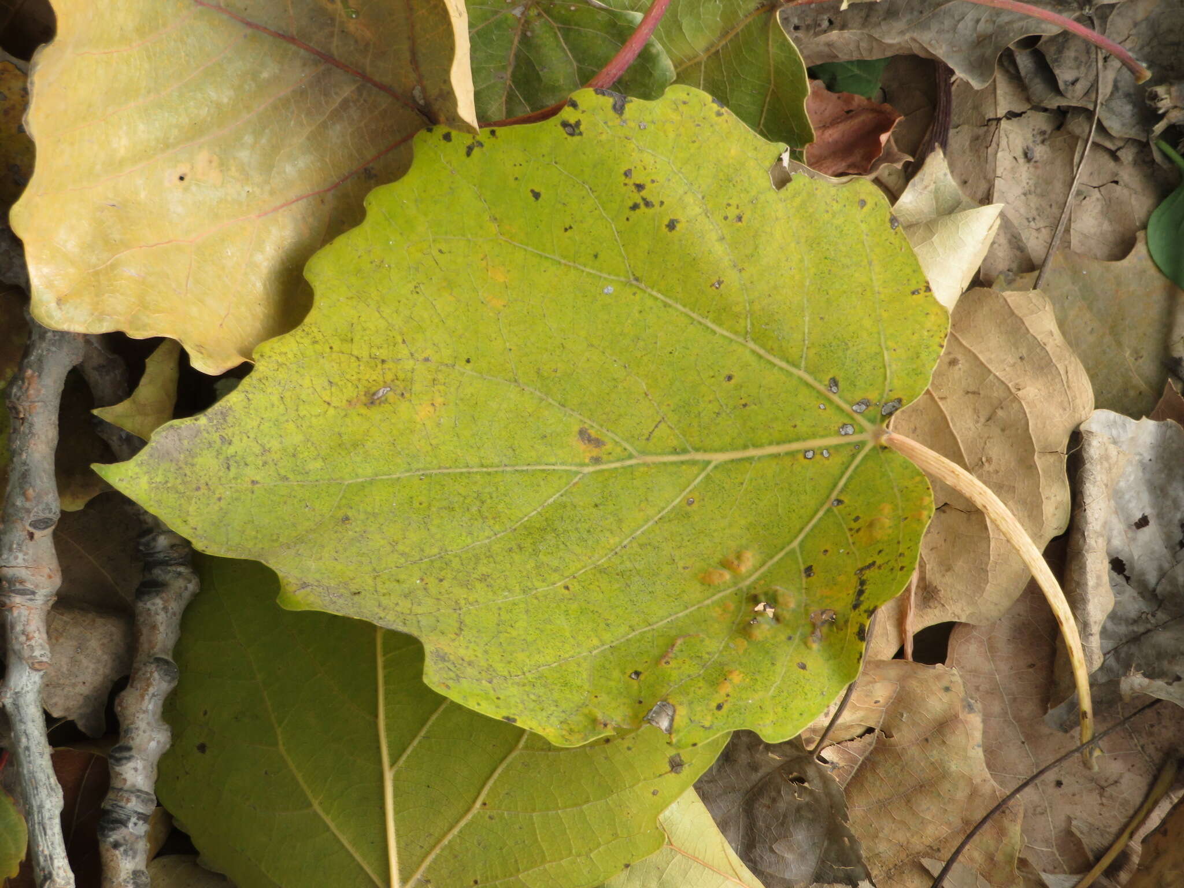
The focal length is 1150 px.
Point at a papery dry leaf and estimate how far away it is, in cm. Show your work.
Location: (996, 441)
Endpoints: (953, 620), (1031, 292)
Apparent span = sqrt((1031 - 953)^2 + (620 - 292)^2) = 337 px
Physical span: about 4.0 cm
Depth = focal length * physical span / apparent span = 1150 * 4.0 / 337 = 13.6 cm
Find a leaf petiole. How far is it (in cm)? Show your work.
Location: (1021, 547)
Endpoints: (885, 429), (1090, 762)
Apparent span = sqrt((1090 - 885)^2 + (762 - 429)^2) = 391 px
Physical span: about 4.2 cm
Depth = focal length * physical span / apparent span = 1150 * 4.2 / 391 = 12.4 cm
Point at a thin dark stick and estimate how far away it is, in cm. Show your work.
Location: (1075, 176)
Endpoints: (1038, 289), (1101, 52)
Apparent span = sqrt((1101 - 1038)^2 + (289 - 52)^2) = 245 px
Physical span: about 3.2 cm
Depth = focal length * physical span / apparent span = 1150 * 3.2 / 245 = 15.0 cm
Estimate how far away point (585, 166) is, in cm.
11.1
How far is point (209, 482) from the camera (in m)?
0.11
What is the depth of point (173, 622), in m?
0.13
